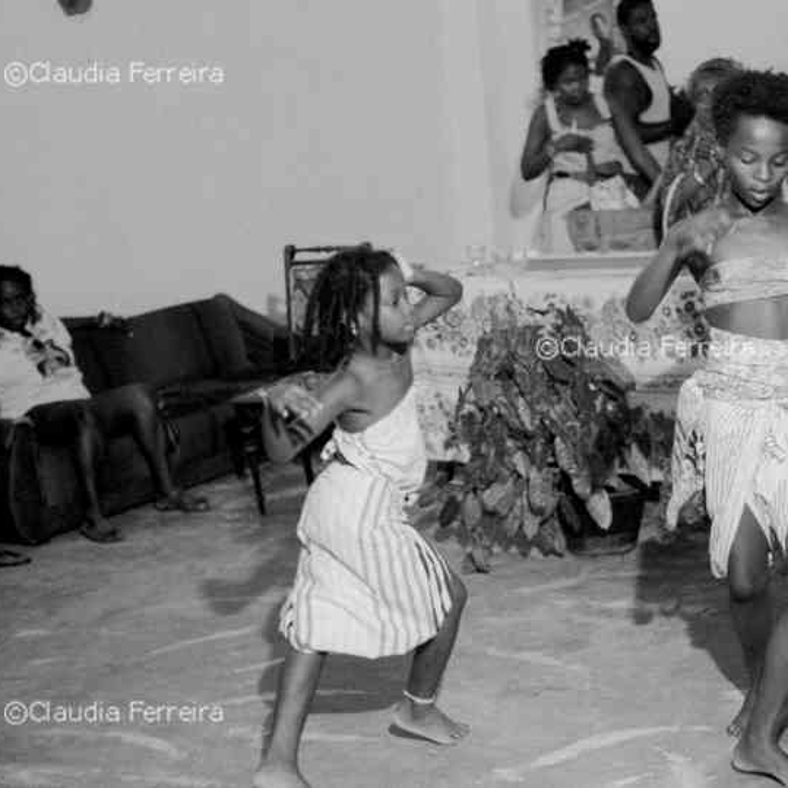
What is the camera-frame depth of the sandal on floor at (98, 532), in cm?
710.9
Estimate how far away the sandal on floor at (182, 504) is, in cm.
754.3
